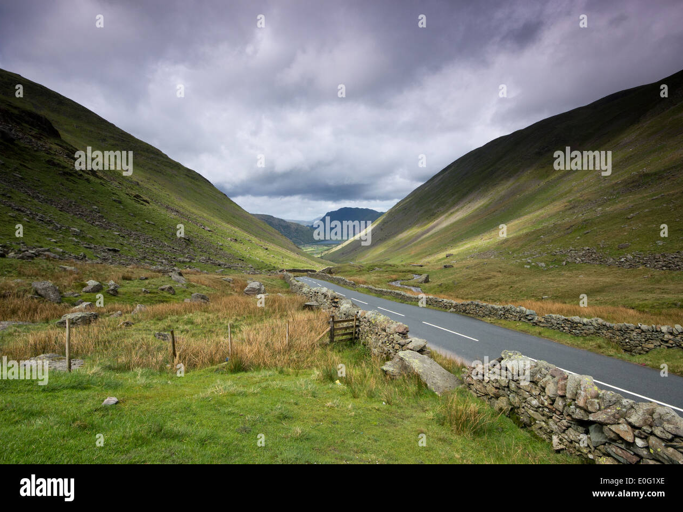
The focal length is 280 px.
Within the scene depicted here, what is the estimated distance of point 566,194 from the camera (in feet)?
230

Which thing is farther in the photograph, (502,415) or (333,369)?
(333,369)

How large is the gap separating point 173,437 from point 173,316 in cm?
1479

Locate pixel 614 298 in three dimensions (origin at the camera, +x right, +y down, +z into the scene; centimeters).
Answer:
(2376, 375, 2389)

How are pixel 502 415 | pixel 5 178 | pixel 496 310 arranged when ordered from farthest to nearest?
pixel 5 178 > pixel 496 310 > pixel 502 415

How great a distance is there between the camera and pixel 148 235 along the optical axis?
46.5m

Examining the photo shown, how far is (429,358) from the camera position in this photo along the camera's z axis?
36.6 ft

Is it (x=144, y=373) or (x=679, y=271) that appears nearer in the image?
(x=144, y=373)

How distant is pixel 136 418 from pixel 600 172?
310 feet

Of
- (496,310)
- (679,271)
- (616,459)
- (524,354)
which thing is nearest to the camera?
(616,459)

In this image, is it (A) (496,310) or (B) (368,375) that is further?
(A) (496,310)

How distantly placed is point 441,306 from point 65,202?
53591 mm

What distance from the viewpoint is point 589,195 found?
58.7 m

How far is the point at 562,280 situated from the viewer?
33163 millimetres

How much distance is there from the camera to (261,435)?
5735 millimetres

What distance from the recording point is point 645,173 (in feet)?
165

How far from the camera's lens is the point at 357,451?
19.4 feet

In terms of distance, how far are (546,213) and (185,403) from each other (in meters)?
77.9

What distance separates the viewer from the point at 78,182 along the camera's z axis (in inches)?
1871

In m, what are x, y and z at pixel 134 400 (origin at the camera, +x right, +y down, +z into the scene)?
(-5.18, 3.61, 6.90)

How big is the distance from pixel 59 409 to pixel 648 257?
49119 millimetres

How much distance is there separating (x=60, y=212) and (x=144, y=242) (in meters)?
9.89

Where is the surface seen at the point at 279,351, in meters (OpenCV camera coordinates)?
(-2.87, 4.43, 12.84)
